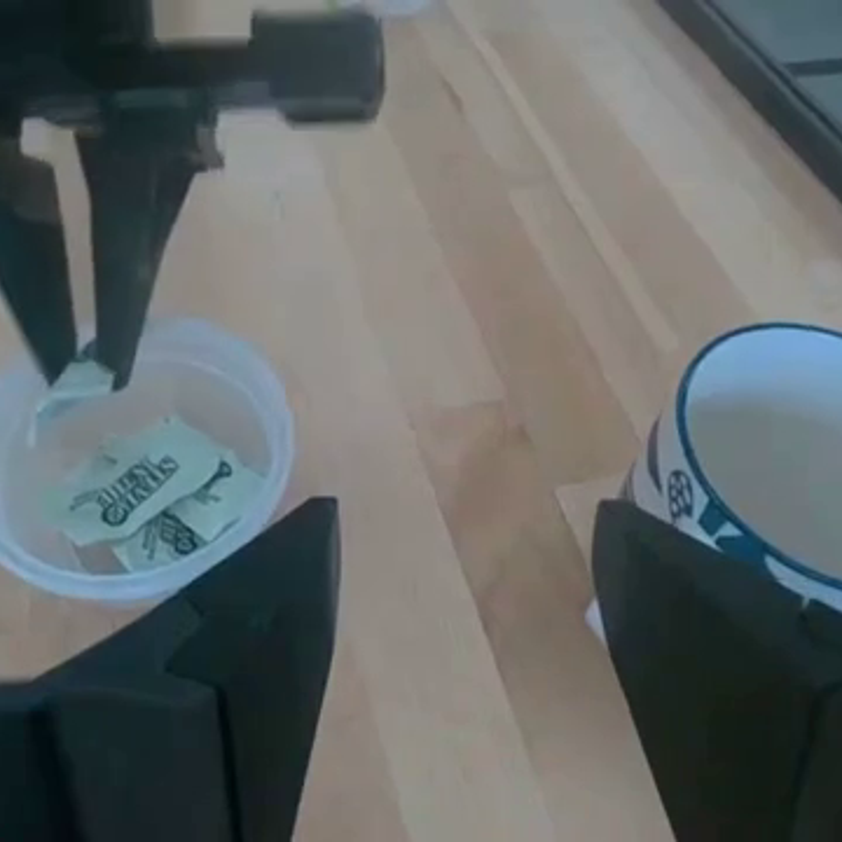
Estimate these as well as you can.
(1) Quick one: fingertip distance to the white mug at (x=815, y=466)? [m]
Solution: 0.18
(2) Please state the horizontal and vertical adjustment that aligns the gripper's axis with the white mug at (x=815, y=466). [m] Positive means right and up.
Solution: (0.12, -0.04)
